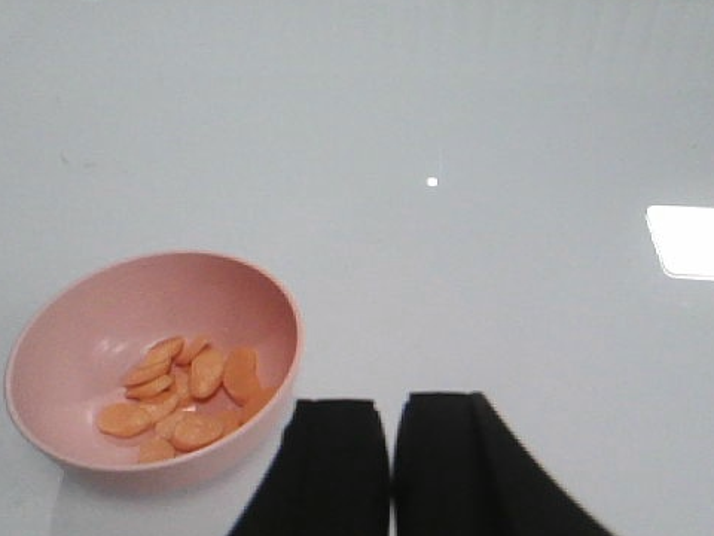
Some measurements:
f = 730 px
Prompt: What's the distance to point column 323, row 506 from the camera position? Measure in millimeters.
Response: 89 mm

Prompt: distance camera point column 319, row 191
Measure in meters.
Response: 0.537 m

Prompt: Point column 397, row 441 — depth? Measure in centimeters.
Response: 10.6 cm

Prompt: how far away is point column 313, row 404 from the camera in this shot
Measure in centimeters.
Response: 11.4 cm

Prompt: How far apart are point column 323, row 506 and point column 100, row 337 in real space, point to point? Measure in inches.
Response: 13.1 in

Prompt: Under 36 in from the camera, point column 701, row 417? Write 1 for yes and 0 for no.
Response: 1

